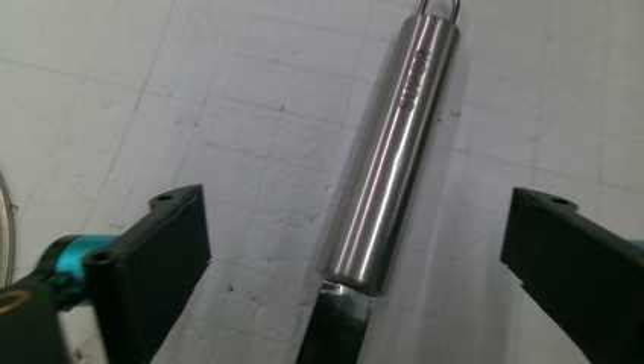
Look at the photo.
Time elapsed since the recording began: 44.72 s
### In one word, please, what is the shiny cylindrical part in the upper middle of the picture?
Handle

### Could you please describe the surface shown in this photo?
White surface with faint lines

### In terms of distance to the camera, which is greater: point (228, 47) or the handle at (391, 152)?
Point (228, 47)

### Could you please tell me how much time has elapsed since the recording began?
44.72 s

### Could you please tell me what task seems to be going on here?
A gripper seems to be getting ready to grasp a metal-handled utensil.

